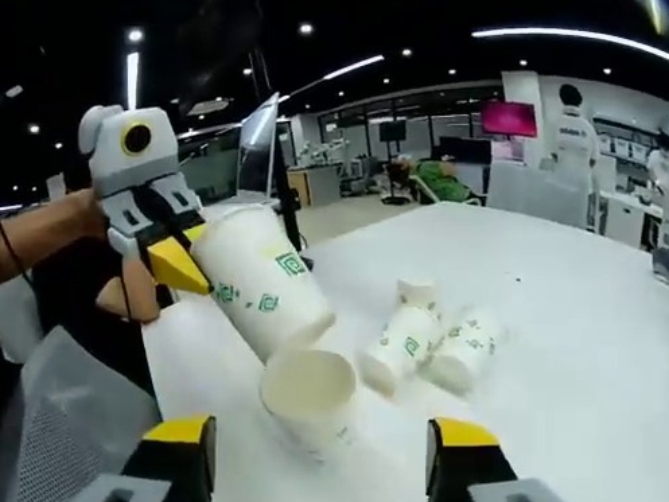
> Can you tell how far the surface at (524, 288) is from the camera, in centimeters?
44.9cm
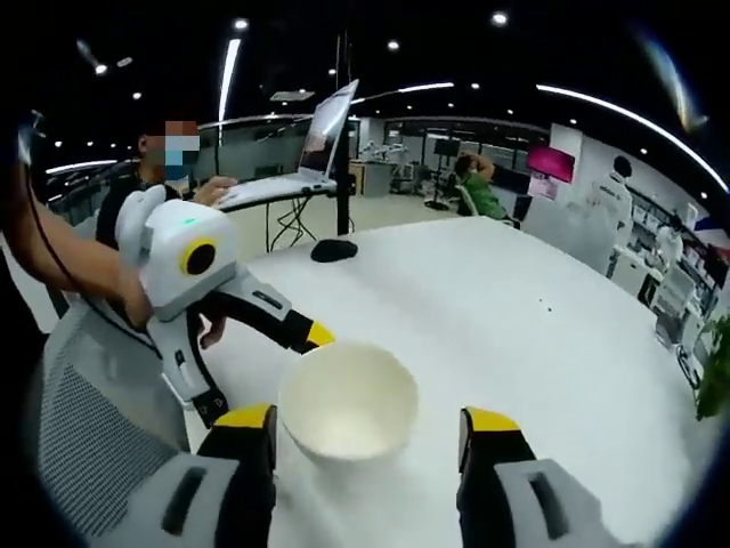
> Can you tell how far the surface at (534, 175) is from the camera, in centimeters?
206.2cm
